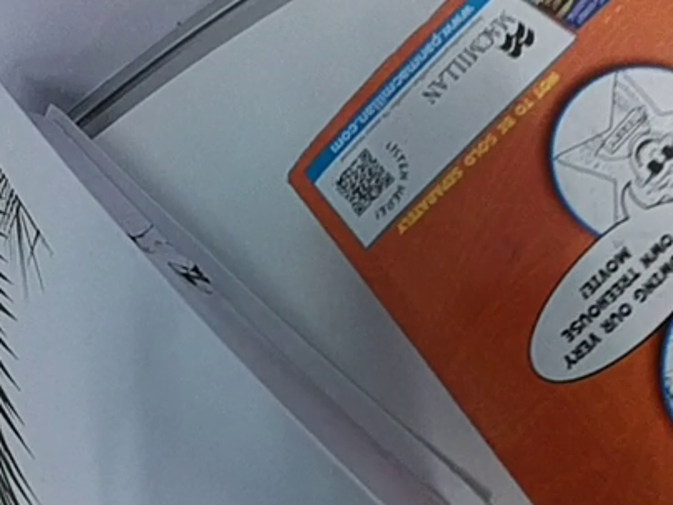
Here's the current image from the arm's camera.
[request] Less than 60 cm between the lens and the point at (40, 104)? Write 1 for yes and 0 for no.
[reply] 1
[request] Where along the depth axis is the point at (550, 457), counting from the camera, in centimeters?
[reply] 9.8 cm
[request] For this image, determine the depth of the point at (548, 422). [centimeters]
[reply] 9.9 cm
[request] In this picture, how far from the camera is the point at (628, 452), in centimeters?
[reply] 9.0 cm
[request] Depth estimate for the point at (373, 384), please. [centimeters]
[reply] 14.3 cm
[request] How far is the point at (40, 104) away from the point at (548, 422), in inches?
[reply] 11.5 in
